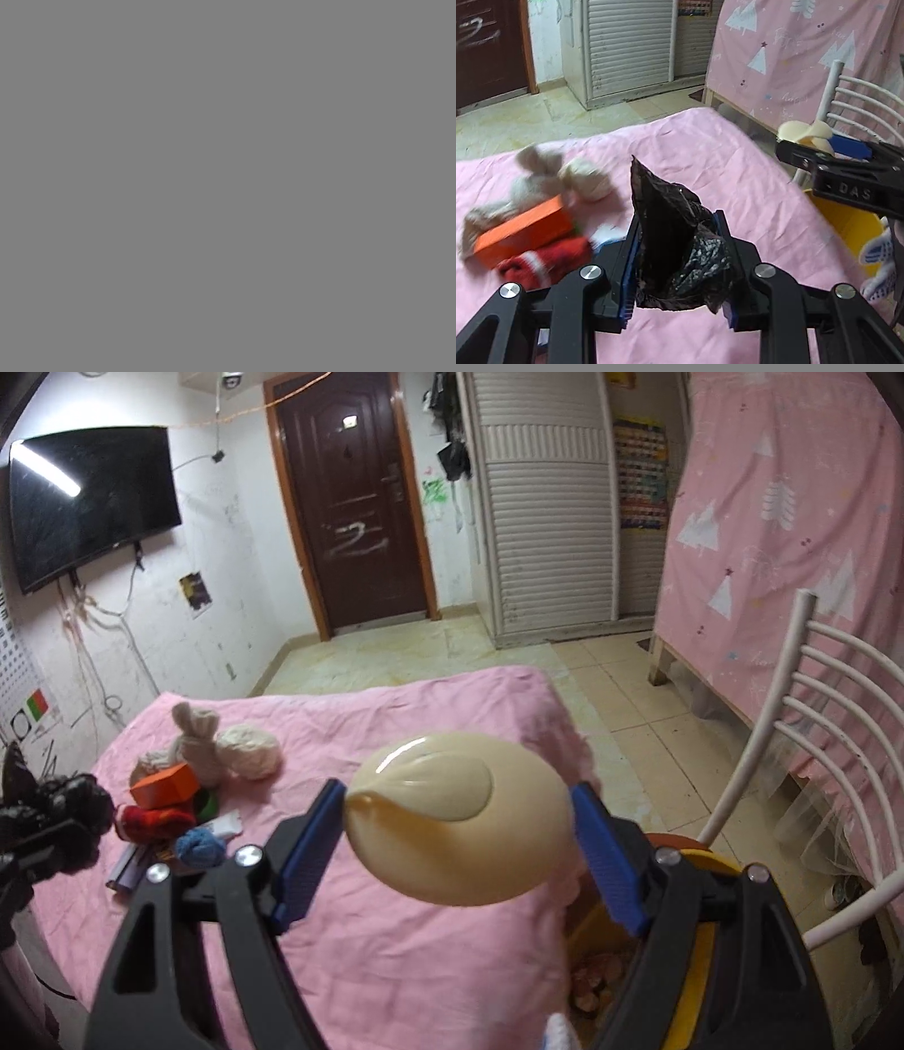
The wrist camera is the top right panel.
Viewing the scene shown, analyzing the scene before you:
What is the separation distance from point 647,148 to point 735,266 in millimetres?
272

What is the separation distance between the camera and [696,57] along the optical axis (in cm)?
218.7

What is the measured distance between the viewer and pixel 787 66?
1213 mm

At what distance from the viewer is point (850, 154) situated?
0.758ft

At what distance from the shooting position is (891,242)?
6.32 inches

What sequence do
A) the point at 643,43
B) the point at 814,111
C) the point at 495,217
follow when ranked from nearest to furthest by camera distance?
the point at 495,217, the point at 814,111, the point at 643,43

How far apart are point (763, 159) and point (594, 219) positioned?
21.2cm

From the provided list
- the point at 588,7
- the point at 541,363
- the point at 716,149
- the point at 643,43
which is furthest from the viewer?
the point at 643,43

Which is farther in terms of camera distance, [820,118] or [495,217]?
[820,118]

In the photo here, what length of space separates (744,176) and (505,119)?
2028 millimetres

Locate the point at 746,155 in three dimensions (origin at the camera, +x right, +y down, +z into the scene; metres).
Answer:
(0.084, -0.033, 0.332)

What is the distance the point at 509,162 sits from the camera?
0.953 ft

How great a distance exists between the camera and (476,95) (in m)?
1.724

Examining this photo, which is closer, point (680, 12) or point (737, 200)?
point (737, 200)

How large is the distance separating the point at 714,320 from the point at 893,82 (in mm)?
1311

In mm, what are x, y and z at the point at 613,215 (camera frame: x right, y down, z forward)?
(-66, 34, 262)

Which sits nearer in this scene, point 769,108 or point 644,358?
point 644,358

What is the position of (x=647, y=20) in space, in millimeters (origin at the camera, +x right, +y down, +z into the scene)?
(-230, -1143, 1659)

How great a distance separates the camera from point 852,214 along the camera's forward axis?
1.535ft

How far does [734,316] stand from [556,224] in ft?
0.560

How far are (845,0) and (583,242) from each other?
1407 millimetres

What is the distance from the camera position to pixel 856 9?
850mm

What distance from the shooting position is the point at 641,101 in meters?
2.016
